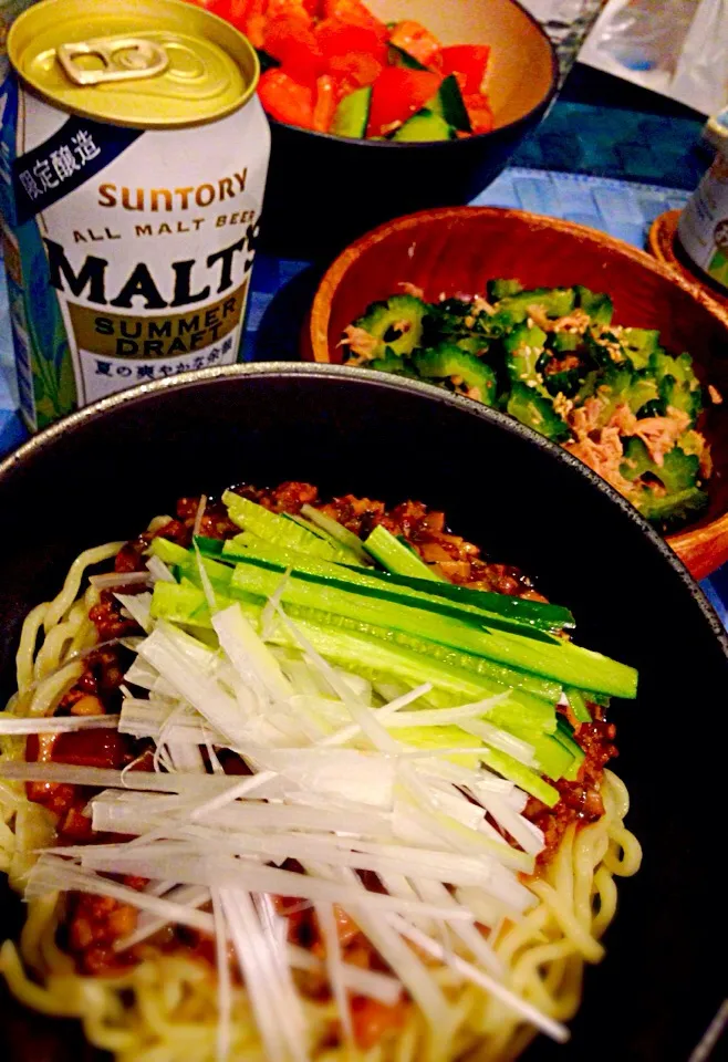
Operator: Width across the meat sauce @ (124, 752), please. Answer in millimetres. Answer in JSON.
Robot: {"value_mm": 123}
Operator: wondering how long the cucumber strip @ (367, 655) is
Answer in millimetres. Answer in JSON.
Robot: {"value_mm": 90}
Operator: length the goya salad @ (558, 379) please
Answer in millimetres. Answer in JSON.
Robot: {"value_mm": 118}
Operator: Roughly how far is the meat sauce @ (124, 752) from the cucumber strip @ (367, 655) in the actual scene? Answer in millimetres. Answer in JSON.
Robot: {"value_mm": 57}
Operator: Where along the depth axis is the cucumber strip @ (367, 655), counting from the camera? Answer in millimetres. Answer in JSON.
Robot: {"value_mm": 266}
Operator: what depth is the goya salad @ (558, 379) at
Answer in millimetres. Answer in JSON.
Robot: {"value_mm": 403}
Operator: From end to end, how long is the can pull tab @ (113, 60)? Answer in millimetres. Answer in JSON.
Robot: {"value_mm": 26}
